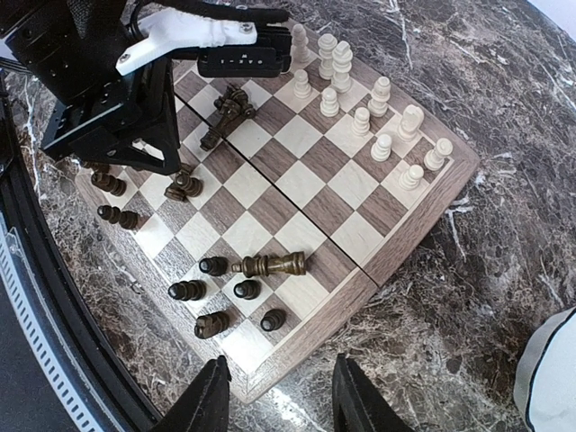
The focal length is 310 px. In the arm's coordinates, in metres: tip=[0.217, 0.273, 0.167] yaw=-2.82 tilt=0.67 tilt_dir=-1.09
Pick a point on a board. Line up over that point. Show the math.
Board: at (294, 184)
Where the gripper would land: (304, 323)
Gap right in the picture ≈ -0.005 m
Gap up in the picture ≈ 0.108 m
Picture right, in the arm's axes = (cos(yaw), sin(yaw)) = (cos(-2.82), sin(-2.82)) = (-0.949, -0.316)
Picture up, in the arm's axes = (-sin(yaw), cos(yaw)) = (0.316, -0.949)
Move = gap right × picture right + gap up × picture up = -0.005 × (-0.949, -0.316) + 0.108 × (0.316, -0.949) = (0.039, -0.101) m
Target = tip + move = (0.217, 0.273) + (0.039, -0.101) = (0.256, 0.172) m
Distance to move = √(0.039² + (-0.101)²) = 0.108 m
Lined up to begin with (within 0.02 m)? 0.108 ≥ 0.02, so no
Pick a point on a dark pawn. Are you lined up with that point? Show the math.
Dark pawn: at (274, 319)
Where the gripper would land: (304, 323)
Gap right in the picture ≈ -0.021 m
Gap up in the picture ≈ 0.005 m
Picture right, in the arm's axes = (cos(yaw), sin(yaw)) = (cos(-2.82), sin(-2.82)) = (-0.949, -0.316)
Picture up, in the arm's axes = (-sin(yaw), cos(yaw)) = (0.316, -0.949)
Move = gap right × picture right + gap up × picture up = -0.021 × (-0.949, -0.316) + 0.005 × (0.316, -0.949) = (0.022, 0.002) m
Target = tip + move = (0.217, 0.273) + (0.022, 0.002) = (0.239, 0.275) m
Distance to move = √(0.022² + 0.002²) = 0.022 m
Lined up (within 0.02 m)? 0.022 ≥ 0.02, so no
